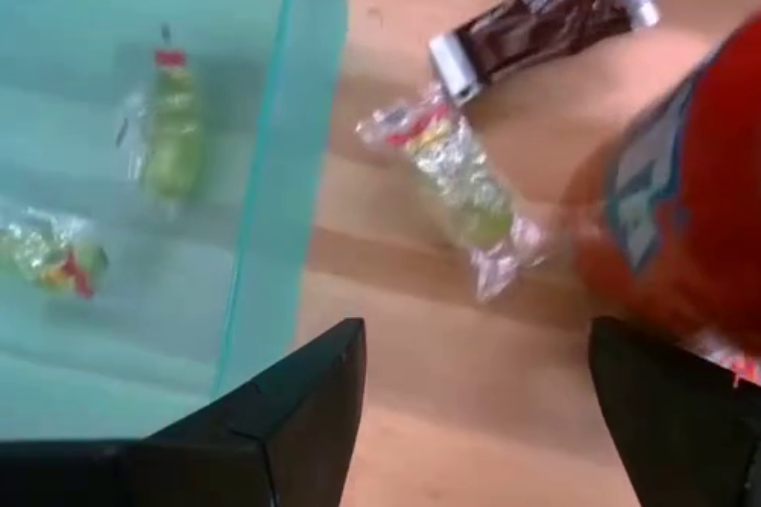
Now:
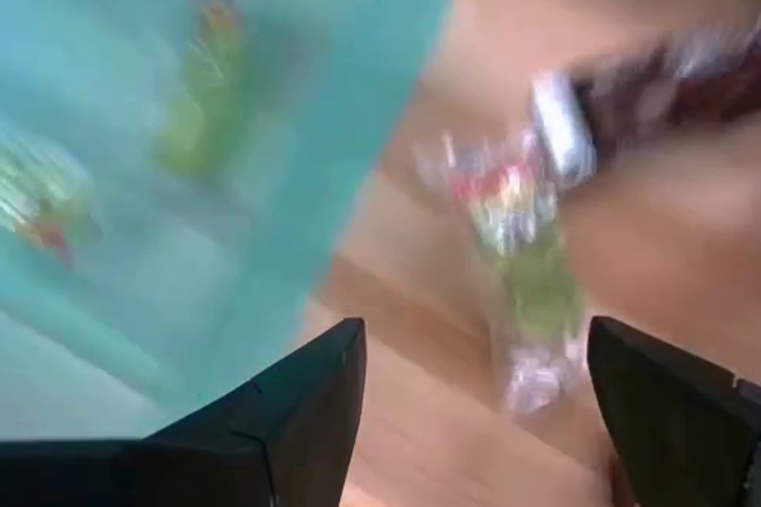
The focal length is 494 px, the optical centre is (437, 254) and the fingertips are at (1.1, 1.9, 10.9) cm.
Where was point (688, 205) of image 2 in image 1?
[560, 111]
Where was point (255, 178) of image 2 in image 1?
[233, 188]
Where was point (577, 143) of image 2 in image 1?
[467, 76]
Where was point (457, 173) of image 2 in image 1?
[392, 135]
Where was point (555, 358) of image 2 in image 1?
[508, 249]
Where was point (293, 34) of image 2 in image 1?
[235, 67]
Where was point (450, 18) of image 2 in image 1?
[351, 22]
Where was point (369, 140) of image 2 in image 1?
[317, 131]
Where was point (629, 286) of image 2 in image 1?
[543, 176]
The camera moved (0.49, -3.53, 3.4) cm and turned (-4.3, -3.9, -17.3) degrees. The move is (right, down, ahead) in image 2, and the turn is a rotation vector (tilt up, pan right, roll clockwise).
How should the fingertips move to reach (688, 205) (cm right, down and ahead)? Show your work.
Same point in image 1: (560, 111)
Lens distortion: small
Without the rotation = (560, 111) rotated by (4.3, 3.9, 17.3) degrees = (644, 117)
Disparity in y = 117 - 205 = -88 px
Pixels from centre = 117 - 254 = -137 px
Depth = (focal length * move down - pixels from centre * move ahead) / disparity = (494 * (-3.53) - (-137) * 3.4) / (-88) = (-1743.82 - (-465.8)) / (-88) = -1278.02 / (-88) = 14.5 cm
Right of the camera = (x - centre x) * depth / focal length = (688 - 437) * 14.5 / 494 = 7.4 cm
Down from the camera = (y - centre y) * depth / focal length = (205 - 254) * 14.5 / 494 = -1.4 cm
From the fingertips = (right, down, depth) - fingertips = (7.4, -1.4, 14.5) - (1.1, 1.9, 10.9) = (6.3, -3.3, 3.6) cm
Would closing now pinch that exact spot? no
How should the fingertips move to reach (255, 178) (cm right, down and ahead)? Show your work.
Same point in image 1: (233, 188)
Lens distortion: small
Without the rotation = (233, 188) rotated by (4.3, 3.9, 17.3) degrees = (302, 100)
Disparity in y = 100 - 178 = -78 px
Pixels from centre = 100 - 254 = -154 px
Depth = (focal length * move down - pixels from centre * move ahead) / disparity = (494 * (-3.53) - (-154) * 3.4) / (-78) = (-1743.82 - (-523.6)) / (-78) = -1220.22 / (-78) = 15.6 cm
Right of the camera = (x - centre x) * depth / focal length = (255 - 437) * 15.6 / 494 = -5.7 cm
Down from the camera = (y - centre y) * depth / focal length = (178 - 254) * 15.6 / 494 = -2.4 cm
From the fingertips = (right, down, depth) - fingertips = (-5.7, -2.4, 15.6) - (1.1, 1.9, 10.9) = (-6.8, -4.3, 4.7) cm
Would closing now pinch that exact spot? no
